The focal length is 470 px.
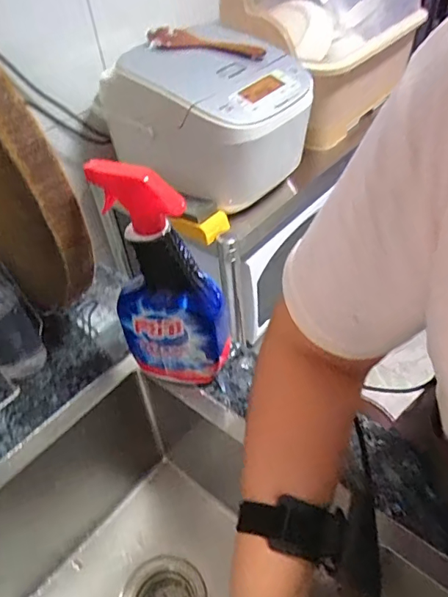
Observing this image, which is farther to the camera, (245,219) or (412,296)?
(245,219)

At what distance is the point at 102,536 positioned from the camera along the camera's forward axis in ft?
2.208

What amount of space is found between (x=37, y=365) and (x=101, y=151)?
544 mm

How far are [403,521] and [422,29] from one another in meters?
1.024

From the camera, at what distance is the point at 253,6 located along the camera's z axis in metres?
0.911

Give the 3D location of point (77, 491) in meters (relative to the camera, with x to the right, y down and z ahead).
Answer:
(-0.230, 0.303, 0.742)

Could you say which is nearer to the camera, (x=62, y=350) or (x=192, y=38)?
(x=62, y=350)

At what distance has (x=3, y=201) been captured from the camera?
0.490 meters

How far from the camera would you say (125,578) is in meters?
0.635

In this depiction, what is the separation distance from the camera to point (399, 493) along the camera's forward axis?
1.550ft

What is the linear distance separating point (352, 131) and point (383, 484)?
2.749 feet

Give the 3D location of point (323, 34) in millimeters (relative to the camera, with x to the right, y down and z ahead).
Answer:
(198, -526, 941)

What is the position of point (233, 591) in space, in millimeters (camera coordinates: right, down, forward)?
(7, 201, 323)

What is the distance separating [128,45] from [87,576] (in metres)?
1.131

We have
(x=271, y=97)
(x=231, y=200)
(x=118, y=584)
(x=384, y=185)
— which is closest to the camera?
(x=384, y=185)

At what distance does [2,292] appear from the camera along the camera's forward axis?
593 mm

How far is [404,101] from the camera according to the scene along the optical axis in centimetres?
23.4

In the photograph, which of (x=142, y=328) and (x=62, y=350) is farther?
(x=62, y=350)

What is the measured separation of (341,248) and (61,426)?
0.420 meters

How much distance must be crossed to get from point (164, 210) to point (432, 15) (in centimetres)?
92.2

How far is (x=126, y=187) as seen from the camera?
0.430 meters

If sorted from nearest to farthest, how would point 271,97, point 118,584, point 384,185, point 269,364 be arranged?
1. point 384,185
2. point 269,364
3. point 118,584
4. point 271,97

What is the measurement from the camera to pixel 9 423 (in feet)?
1.894
